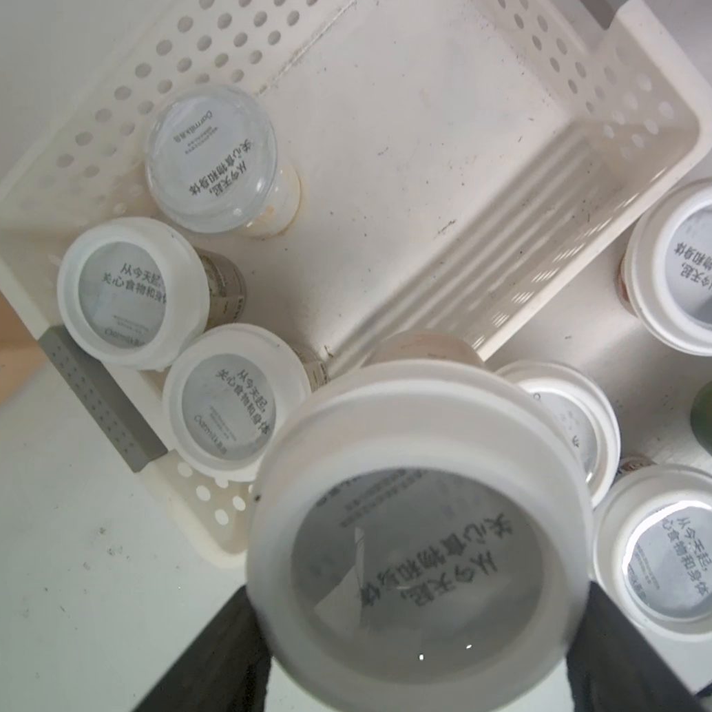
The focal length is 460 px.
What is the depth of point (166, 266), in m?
0.217
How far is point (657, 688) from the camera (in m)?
0.065
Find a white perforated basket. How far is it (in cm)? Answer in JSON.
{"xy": [483, 96], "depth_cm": 27.3}
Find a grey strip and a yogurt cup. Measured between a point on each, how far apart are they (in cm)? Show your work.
Grey strip: pixel (121, 423), depth ≈ 22.1 cm
Yogurt cup: pixel (144, 290), depth ≈ 23.1 cm
Offset across the image ≈ 6.0 cm
Depth offset = 23.1 − 22.1 = 1.0 cm
Total distance = √(offset across the image² + depth offset²) = √(6.0² + 1.0²) = 6.1 cm
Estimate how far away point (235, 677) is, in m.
0.077
